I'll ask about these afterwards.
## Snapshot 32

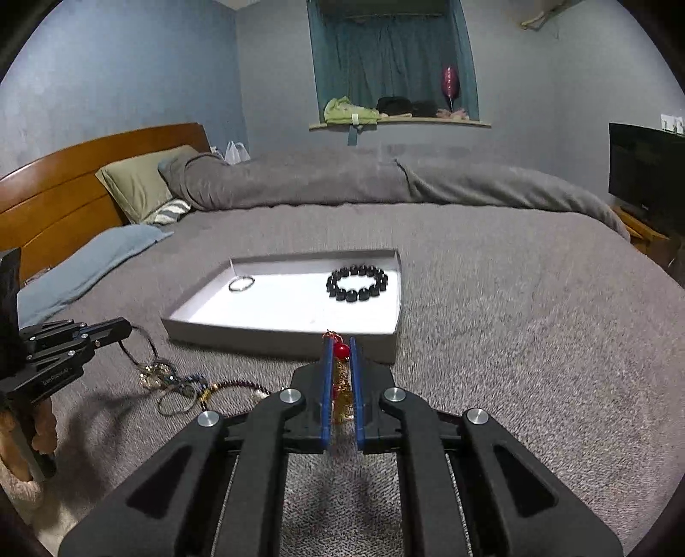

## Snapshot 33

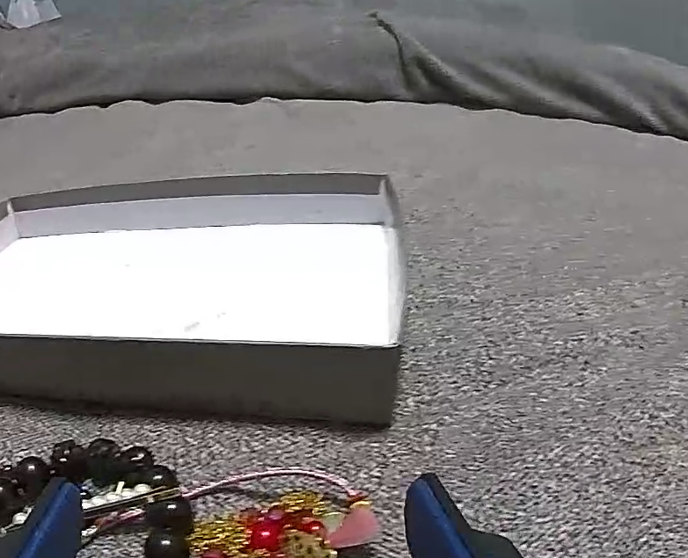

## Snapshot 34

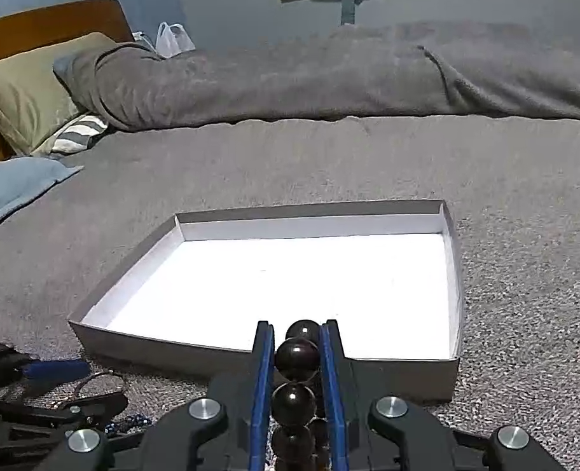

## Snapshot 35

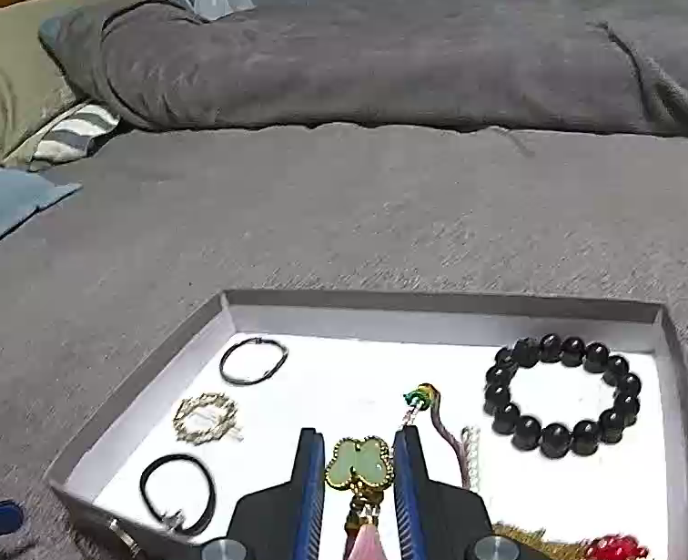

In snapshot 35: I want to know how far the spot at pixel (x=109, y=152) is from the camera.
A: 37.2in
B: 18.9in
A
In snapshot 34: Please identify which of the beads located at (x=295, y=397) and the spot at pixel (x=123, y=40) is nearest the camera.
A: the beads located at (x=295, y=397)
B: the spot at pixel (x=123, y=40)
A
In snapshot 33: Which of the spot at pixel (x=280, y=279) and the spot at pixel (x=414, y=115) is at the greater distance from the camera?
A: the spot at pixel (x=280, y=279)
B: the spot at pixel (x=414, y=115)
B
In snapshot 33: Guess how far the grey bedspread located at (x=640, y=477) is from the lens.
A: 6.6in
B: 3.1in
A
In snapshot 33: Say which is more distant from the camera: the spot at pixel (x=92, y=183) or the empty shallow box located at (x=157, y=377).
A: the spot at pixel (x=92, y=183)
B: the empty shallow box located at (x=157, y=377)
A
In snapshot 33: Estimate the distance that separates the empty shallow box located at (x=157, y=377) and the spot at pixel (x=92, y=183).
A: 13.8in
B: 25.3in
A
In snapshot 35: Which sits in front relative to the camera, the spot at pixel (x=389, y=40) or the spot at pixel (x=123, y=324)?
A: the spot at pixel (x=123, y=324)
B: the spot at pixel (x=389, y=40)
A
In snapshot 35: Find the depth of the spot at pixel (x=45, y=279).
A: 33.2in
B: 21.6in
B
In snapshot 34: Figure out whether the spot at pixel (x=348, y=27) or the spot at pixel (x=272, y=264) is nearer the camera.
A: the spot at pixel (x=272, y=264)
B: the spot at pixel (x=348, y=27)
A
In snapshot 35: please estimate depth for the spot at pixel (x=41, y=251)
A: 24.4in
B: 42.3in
A
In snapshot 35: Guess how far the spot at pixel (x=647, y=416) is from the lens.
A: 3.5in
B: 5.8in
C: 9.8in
C
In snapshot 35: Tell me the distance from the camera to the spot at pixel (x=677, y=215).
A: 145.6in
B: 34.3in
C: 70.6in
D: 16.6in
D
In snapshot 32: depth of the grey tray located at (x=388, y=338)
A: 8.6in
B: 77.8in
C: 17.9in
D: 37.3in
A
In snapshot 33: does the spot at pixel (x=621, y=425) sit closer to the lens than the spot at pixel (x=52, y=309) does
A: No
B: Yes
B
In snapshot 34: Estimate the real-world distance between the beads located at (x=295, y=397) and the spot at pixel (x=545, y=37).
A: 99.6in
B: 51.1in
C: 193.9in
B
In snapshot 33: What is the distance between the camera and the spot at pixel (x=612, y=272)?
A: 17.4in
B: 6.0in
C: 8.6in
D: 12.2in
D
